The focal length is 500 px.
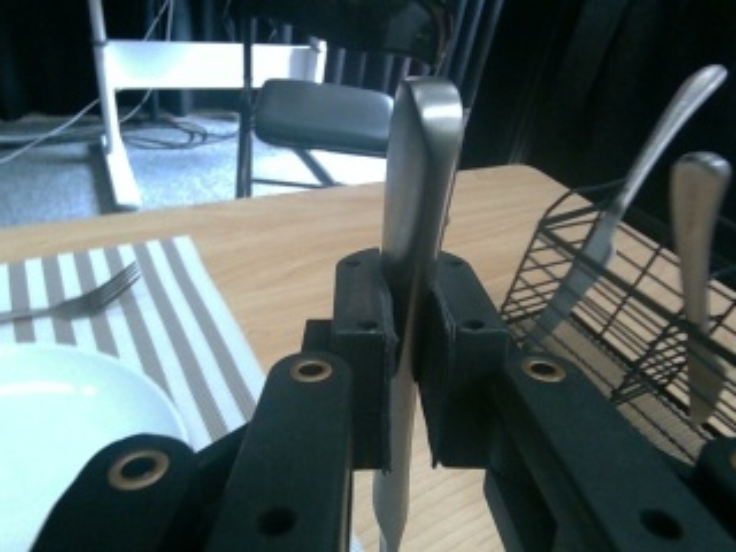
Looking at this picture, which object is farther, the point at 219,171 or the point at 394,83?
the point at 394,83

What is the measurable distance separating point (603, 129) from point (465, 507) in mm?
1490

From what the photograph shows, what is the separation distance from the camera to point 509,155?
5.337 ft

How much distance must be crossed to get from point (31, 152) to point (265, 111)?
109.2 centimetres

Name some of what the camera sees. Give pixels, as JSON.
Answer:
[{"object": "knife", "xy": [419, 173]}]

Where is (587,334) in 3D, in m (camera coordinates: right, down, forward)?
(0.176, 0.047, 0.405)

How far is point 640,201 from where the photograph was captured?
4.726 feet

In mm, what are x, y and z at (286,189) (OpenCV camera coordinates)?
(-316, -332, 1918)

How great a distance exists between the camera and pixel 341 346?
7.6cm

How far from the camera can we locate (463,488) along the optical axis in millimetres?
297

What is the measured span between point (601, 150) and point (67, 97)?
6.161 ft

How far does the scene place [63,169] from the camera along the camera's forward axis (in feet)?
5.45

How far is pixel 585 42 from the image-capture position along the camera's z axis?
4.682 ft

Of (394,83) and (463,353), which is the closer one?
(463,353)

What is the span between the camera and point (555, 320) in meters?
0.36

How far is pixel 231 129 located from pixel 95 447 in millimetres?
2033

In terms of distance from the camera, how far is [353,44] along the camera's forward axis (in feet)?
3.37

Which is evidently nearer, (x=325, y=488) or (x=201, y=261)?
(x=325, y=488)
